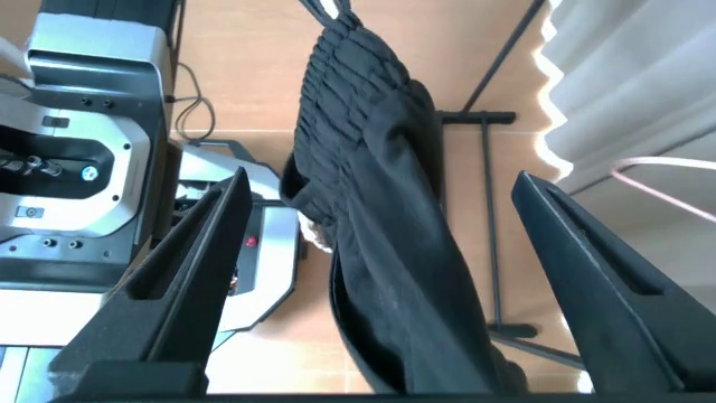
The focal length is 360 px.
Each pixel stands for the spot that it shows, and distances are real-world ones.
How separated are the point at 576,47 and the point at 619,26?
0.785 ft

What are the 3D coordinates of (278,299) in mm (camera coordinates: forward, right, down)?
(944, -207, 256)

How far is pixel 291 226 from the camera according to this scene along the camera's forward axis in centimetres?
100.0

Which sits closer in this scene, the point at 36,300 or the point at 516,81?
the point at 36,300

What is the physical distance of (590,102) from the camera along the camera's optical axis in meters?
1.197

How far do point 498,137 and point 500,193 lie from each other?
0.220 m

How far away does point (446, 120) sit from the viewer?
1351 millimetres

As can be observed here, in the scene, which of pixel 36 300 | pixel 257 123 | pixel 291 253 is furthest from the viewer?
pixel 257 123

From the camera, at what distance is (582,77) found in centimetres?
121.3

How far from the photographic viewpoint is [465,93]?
1.402 m

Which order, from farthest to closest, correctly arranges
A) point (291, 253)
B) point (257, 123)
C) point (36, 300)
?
1. point (257, 123)
2. point (291, 253)
3. point (36, 300)

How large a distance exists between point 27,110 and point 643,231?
134.2cm

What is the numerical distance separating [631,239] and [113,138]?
1270mm

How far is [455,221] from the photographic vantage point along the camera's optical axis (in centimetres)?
126.7

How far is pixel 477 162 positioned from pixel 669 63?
23.43 inches

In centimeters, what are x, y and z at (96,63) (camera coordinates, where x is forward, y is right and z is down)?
(42.3, -31.3, -16.7)

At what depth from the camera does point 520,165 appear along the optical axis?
132.4cm

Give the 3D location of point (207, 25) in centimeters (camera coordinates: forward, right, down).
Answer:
(142.4, -60.0, -71.2)

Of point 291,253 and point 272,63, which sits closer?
point 291,253

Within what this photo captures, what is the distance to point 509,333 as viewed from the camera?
1160 millimetres

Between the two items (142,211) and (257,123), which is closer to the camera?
(142,211)

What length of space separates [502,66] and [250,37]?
3.342 feet

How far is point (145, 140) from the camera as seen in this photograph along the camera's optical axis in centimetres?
43.1
